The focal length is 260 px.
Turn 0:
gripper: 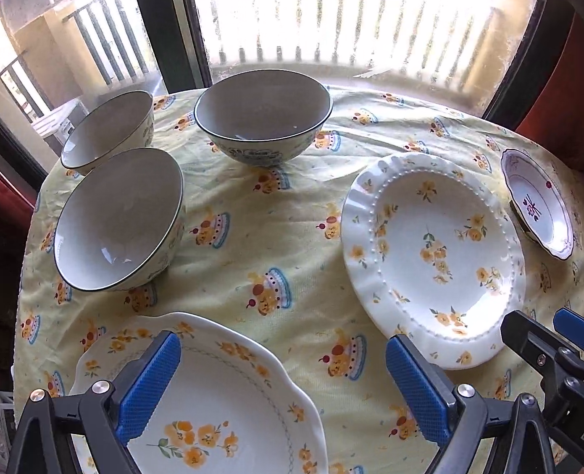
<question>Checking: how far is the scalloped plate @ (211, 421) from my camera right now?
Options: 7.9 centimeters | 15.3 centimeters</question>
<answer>15.3 centimeters</answer>
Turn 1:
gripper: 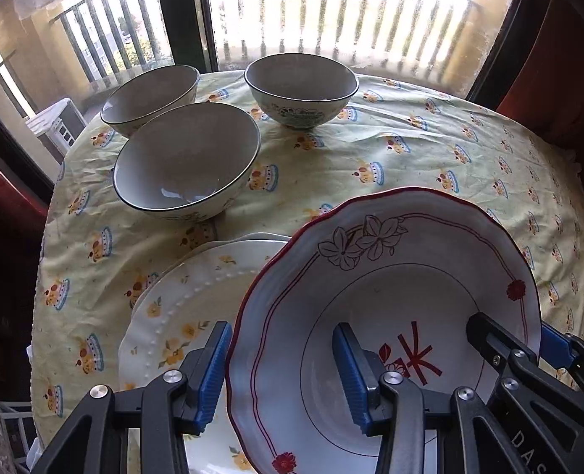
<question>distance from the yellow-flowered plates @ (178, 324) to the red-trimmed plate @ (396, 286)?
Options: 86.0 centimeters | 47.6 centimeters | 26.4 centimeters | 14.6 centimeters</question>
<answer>14.6 centimeters</answer>
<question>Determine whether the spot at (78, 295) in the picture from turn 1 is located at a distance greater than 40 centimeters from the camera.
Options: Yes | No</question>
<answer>No</answer>
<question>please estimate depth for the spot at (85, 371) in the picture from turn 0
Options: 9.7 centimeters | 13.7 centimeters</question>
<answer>13.7 centimeters</answer>
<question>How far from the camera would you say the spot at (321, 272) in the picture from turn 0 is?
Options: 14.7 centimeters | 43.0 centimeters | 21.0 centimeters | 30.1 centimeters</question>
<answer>21.0 centimeters</answer>
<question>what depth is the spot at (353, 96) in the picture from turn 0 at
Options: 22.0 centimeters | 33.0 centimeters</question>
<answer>33.0 centimeters</answer>
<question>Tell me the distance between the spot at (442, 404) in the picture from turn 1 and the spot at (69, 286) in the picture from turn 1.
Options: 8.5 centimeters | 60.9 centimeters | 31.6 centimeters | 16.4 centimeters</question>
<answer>31.6 centimeters</answer>
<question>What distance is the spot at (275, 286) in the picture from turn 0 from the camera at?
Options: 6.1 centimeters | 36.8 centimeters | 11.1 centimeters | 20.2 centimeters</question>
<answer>20.2 centimeters</answer>
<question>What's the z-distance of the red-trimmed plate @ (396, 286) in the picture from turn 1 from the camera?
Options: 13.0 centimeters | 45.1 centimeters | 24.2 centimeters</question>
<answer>13.0 centimeters</answer>
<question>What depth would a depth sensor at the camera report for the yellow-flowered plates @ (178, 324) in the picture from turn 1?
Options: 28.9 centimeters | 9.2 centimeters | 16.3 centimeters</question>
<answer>16.3 centimeters</answer>
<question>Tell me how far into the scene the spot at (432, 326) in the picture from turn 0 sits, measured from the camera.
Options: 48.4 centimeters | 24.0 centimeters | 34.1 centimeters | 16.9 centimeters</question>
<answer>16.9 centimeters</answer>
